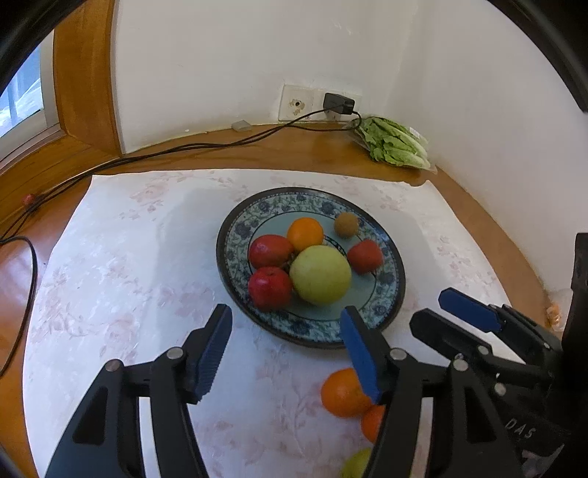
If a sorter got both items wrong, which would it have put in the 'small' bin: the blue patterned plate @ x=270, y=211 or the glossy red apple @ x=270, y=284?
the blue patterned plate

Which would be easier to squeeze onto a nearly full shelf, the glossy red apple or the blue patterned plate @ x=270, y=211?
the glossy red apple

